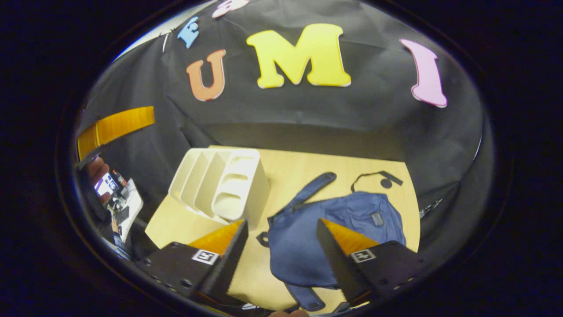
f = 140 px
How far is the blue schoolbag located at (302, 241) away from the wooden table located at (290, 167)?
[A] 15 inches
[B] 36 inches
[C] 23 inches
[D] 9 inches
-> [A]
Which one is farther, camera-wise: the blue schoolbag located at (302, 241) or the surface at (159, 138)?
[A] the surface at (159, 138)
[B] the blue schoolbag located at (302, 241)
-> [A]
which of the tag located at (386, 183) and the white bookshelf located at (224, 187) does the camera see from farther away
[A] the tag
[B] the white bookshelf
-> [A]
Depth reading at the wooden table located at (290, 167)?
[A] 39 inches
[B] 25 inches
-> [B]
